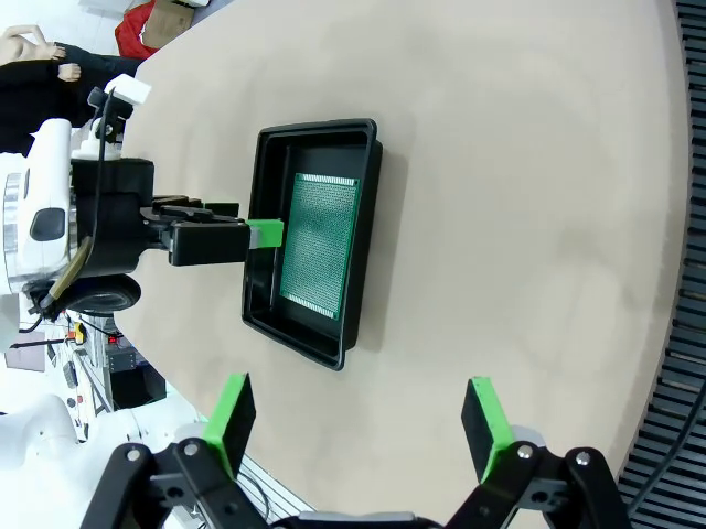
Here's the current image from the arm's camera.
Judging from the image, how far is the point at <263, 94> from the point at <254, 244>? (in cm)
20.4
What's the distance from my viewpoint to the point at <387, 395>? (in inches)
12.1
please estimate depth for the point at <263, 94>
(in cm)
39.8
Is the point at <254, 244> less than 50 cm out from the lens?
yes
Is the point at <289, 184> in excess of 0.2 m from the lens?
yes
